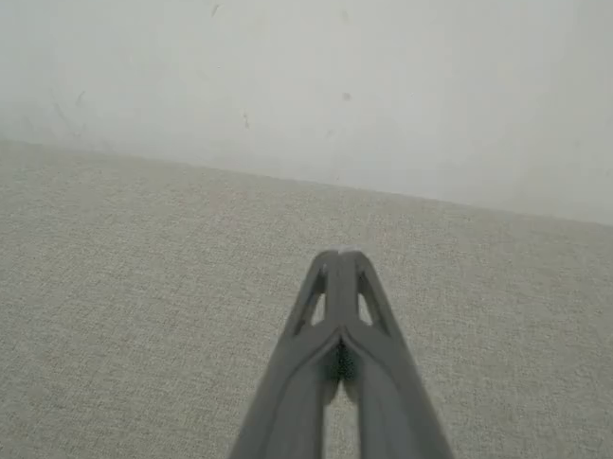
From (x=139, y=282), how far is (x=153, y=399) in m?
0.091

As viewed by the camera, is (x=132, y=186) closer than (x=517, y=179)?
Yes

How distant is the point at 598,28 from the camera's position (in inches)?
16.88

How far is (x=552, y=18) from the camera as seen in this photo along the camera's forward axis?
43.3 cm

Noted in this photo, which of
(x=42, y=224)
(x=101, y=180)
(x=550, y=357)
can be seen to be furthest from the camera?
(x=101, y=180)

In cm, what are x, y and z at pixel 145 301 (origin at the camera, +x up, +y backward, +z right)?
(-4.5, -30.2, -10.0)

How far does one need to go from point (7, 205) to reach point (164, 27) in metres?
0.272

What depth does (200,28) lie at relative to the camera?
52.9cm

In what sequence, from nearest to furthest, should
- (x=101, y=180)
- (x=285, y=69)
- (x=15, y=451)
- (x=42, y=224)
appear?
(x=15, y=451) < (x=42, y=224) < (x=101, y=180) < (x=285, y=69)

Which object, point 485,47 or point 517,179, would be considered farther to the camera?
point 517,179

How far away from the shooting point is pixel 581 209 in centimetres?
55.1

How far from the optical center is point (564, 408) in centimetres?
24.7

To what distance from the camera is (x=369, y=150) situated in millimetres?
572

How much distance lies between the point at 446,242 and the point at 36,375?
28.4cm

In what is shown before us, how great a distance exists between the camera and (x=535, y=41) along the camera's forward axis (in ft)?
1.476

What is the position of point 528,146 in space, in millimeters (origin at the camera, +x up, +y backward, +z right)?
(96, -520, 256)

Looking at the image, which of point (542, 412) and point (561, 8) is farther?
point (561, 8)

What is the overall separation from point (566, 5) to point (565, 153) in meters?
0.167

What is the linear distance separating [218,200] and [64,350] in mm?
177

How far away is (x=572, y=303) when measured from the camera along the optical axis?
316mm

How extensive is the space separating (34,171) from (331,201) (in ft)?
0.896

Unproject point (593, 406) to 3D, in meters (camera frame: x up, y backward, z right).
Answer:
(-0.098, -0.248, 0.157)

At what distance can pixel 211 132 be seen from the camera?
0.611 metres
